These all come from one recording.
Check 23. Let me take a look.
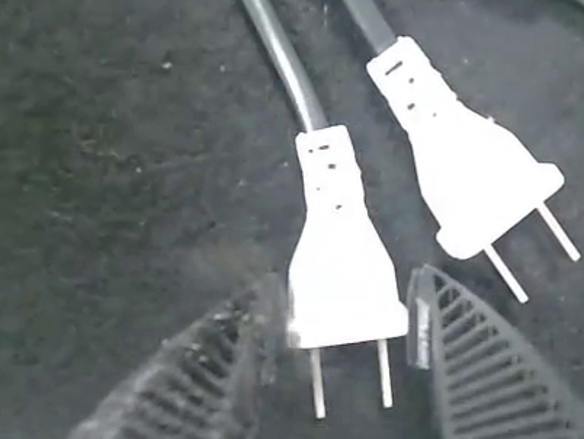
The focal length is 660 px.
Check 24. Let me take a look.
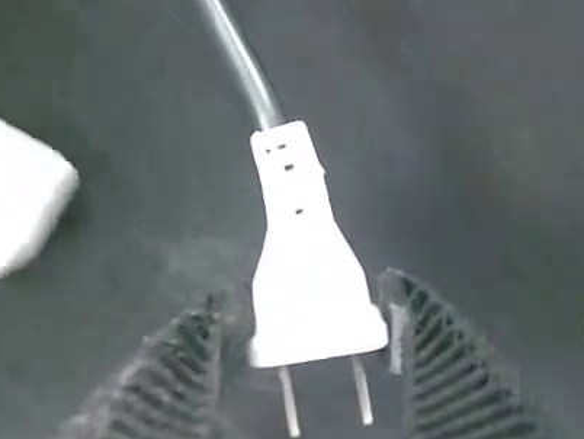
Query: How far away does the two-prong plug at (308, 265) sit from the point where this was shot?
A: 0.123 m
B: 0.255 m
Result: A
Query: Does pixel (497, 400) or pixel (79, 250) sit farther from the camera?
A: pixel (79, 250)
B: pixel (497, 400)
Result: A
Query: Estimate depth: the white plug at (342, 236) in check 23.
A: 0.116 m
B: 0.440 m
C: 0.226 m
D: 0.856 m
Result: A
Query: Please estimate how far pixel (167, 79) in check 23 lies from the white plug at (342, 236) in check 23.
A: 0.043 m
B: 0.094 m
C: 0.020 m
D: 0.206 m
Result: A
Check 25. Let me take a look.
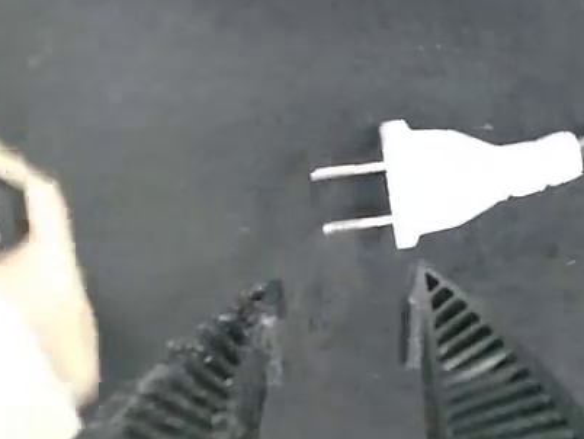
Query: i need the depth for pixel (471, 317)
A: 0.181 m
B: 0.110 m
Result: B
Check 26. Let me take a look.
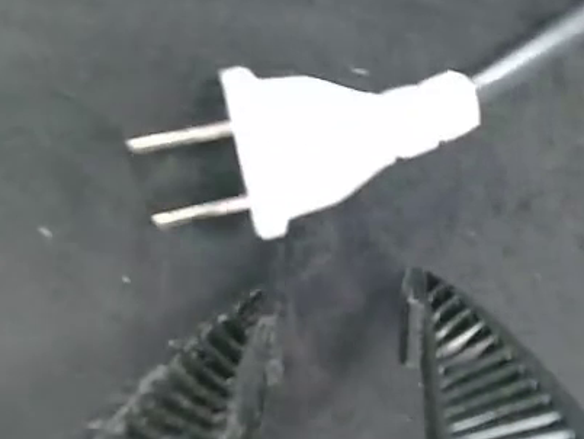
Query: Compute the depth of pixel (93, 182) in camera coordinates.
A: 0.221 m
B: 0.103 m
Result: B
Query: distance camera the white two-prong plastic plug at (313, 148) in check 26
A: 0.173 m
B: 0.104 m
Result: B
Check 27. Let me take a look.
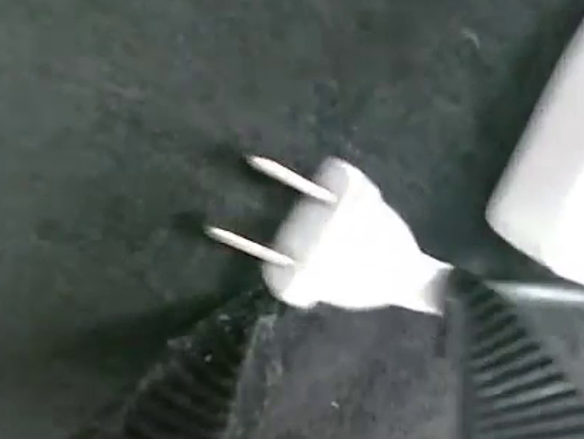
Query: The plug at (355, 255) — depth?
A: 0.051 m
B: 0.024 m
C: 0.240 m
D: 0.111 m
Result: D
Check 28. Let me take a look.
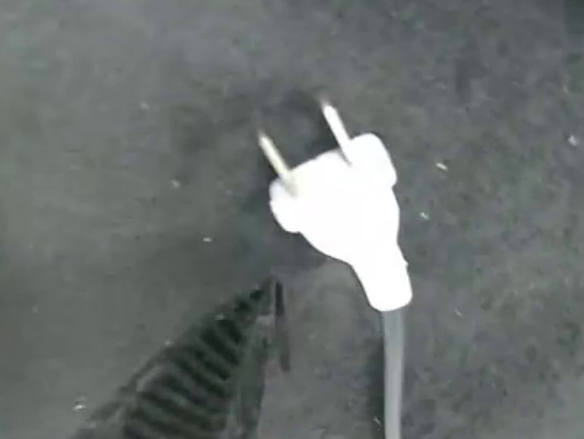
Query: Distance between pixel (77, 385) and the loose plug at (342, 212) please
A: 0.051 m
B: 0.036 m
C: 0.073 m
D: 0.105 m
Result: C
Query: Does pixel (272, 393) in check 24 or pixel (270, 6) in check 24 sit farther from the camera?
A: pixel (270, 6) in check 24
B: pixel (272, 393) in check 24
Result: B
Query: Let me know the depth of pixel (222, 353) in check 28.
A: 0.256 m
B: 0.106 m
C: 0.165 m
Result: B
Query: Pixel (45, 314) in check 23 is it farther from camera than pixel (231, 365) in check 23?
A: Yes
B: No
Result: A
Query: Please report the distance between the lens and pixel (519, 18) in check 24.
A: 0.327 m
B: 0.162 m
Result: B
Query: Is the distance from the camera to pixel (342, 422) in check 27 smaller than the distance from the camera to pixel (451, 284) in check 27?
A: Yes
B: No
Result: B
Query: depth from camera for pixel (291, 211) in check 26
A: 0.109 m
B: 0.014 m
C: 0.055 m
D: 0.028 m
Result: A
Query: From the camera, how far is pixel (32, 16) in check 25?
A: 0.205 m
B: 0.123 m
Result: B
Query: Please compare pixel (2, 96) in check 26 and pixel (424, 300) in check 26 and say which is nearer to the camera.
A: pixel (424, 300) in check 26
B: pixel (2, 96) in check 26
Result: B
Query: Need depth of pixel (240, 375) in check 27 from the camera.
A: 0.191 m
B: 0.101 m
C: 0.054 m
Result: B
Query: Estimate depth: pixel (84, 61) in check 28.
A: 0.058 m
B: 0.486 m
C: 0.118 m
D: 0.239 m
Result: C
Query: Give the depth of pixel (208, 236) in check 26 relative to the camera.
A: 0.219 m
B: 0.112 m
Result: B
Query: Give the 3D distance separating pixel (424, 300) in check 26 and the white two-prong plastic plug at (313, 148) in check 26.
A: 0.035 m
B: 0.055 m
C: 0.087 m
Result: A
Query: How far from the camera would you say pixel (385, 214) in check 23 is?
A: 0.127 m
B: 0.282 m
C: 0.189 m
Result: A
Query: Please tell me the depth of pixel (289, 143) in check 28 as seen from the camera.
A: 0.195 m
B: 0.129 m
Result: B
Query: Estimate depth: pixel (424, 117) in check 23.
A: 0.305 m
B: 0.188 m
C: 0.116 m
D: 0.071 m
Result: C
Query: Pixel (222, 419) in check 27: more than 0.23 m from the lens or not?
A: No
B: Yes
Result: A
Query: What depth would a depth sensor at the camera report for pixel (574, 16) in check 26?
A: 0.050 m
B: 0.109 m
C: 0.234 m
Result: B
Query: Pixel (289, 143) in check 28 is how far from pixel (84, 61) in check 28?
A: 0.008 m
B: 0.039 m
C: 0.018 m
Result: B
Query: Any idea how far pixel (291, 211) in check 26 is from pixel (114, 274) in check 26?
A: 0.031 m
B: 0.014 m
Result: A
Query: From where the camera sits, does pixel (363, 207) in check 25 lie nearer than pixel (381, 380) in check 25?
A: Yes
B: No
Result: A
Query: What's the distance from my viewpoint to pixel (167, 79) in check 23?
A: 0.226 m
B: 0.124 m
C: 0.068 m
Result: B
